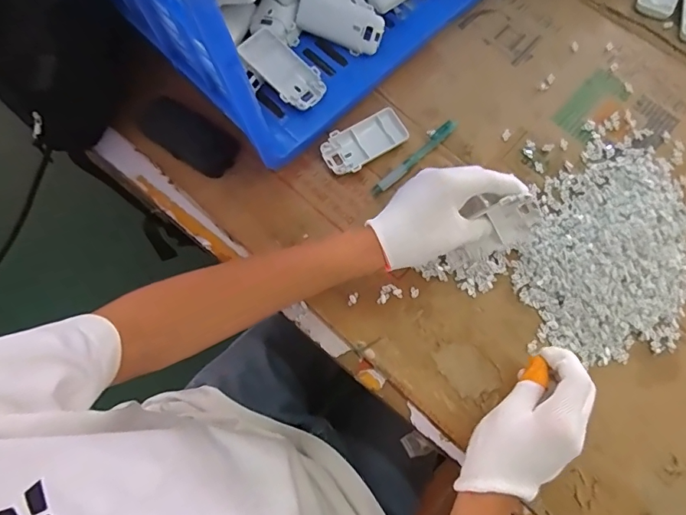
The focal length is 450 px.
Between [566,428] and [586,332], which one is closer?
[566,428]

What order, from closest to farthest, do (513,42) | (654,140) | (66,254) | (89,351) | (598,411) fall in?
(89,351) → (598,411) → (654,140) → (513,42) → (66,254)

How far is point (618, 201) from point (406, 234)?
0.249 meters

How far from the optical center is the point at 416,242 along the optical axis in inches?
14.98

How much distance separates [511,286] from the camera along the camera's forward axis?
447 millimetres

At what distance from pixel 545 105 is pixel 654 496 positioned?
418 mm

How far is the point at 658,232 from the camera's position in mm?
422

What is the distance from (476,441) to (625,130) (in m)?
0.386

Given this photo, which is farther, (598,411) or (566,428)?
(598,411)

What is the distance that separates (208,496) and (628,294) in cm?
41.8

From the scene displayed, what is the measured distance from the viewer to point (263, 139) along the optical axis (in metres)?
0.439

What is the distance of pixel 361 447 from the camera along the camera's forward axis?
0.553 meters

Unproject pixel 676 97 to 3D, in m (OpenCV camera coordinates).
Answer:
(0.393, -0.188, 0.488)

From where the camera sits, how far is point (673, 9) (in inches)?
20.36

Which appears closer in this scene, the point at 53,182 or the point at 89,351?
the point at 89,351

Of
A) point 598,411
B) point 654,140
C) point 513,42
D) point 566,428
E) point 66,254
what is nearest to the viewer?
point 566,428

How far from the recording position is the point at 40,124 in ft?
1.635

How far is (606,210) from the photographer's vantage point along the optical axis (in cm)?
44.4

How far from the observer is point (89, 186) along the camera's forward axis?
2.915ft

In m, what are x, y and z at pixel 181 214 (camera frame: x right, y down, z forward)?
(-0.174, -0.047, 0.507)

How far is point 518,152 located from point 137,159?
1.406 feet

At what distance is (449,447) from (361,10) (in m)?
0.465

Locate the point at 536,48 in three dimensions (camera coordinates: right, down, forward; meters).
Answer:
(0.236, -0.254, 0.522)
